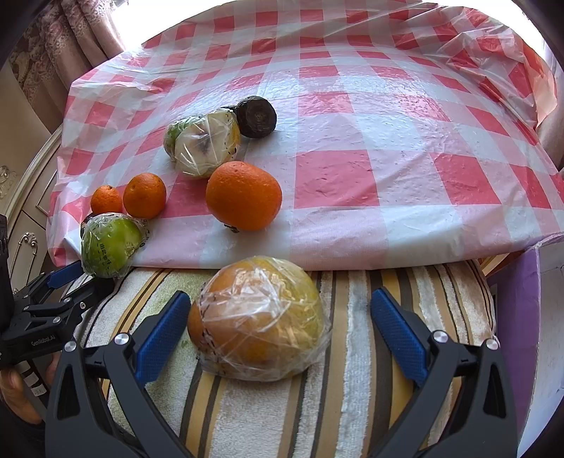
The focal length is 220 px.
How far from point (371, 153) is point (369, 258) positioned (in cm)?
8.7

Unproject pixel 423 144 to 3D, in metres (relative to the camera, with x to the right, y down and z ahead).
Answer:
(0.123, -0.075, 0.148)

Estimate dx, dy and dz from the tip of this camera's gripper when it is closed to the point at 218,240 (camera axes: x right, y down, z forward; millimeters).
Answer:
(-43, -31, 10)

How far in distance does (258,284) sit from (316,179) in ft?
0.302

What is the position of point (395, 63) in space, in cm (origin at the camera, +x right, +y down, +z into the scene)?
(19.9, -29.2, 25.2)

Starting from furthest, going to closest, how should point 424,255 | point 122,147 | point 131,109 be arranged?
point 131,109, point 122,147, point 424,255

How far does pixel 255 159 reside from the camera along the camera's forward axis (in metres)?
0.173

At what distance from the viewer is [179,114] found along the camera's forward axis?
0.270 m

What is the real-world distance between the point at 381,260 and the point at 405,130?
13.0cm

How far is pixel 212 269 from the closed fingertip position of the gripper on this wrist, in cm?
4.6

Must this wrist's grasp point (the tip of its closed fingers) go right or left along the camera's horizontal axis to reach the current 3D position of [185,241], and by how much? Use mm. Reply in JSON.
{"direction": "left", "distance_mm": 70}

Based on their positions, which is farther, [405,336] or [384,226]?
[384,226]

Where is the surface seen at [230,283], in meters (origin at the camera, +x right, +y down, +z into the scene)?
(-0.022, 0.022, 0.089)

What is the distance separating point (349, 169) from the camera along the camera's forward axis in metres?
0.148

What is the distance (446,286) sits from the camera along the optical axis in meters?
0.102

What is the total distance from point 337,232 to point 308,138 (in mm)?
95

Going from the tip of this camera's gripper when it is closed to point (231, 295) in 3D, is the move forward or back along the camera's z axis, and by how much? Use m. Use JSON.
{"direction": "back", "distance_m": 0.045}

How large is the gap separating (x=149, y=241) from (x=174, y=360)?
0.103 metres

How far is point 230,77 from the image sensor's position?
1.010 ft

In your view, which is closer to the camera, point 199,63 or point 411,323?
point 411,323

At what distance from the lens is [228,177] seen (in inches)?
4.44

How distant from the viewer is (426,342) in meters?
0.060

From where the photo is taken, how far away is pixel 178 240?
14.7cm

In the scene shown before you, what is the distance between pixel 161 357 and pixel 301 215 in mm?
112

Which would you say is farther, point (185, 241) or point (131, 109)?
point (131, 109)

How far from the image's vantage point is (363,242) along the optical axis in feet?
0.384

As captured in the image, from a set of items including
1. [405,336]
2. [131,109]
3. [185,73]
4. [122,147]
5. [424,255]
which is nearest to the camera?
[405,336]
